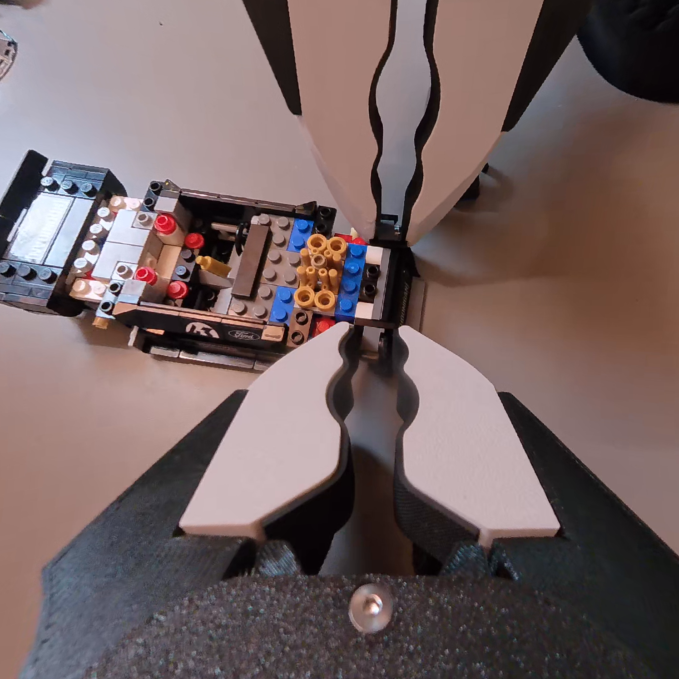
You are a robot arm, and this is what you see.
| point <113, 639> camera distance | 5 cm |
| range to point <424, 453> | 7 cm |
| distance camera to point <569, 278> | 16 cm |
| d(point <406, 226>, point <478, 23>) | 6 cm |
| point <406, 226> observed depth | 14 cm |
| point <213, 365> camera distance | 17 cm |
